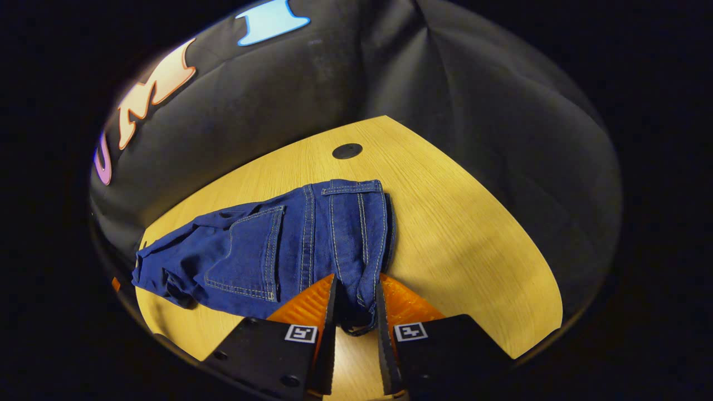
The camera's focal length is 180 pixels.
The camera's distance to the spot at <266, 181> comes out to 0.310 metres.
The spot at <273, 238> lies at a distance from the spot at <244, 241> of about 0.045 metres.
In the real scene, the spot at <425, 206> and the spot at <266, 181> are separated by 0.284 metres, point to point.
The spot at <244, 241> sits 0.176 metres from the camera.
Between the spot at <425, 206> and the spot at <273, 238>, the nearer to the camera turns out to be the spot at <273, 238>.
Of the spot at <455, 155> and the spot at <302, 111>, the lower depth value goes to the spot at <302, 111>.
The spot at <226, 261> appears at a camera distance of 0.165 metres.
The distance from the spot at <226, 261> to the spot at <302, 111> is 0.369 metres.
